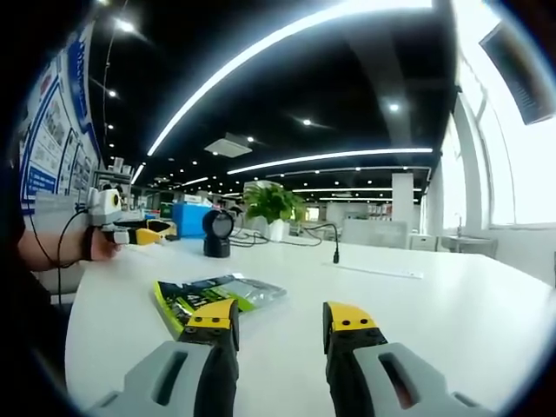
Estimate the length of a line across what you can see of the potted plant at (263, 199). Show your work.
Actual size ≈ 27.1 cm
Edges: (249, 187), (286, 220)
Size in pixels = √((286 − 249)² + (220 − 187)²) = 50 px
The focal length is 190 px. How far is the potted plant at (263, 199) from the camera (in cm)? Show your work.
Depth = focal length × actual size / size in pixels = 190 × 27.1 / 50 = 103.0 cm
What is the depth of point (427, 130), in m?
2.537
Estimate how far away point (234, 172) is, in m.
5.196
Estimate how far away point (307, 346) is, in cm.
14.6
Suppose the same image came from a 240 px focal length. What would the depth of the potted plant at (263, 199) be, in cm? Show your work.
Depth = focal length × actual size / size in pixels = 240 × 27.1 / 50 = 130.1 cm
